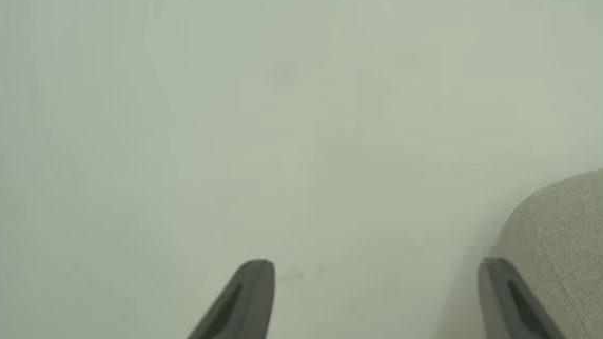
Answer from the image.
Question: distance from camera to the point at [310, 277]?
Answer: about 65.7 cm

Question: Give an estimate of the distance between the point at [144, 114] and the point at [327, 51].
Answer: about 21.3 cm

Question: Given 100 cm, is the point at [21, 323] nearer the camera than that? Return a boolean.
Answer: true

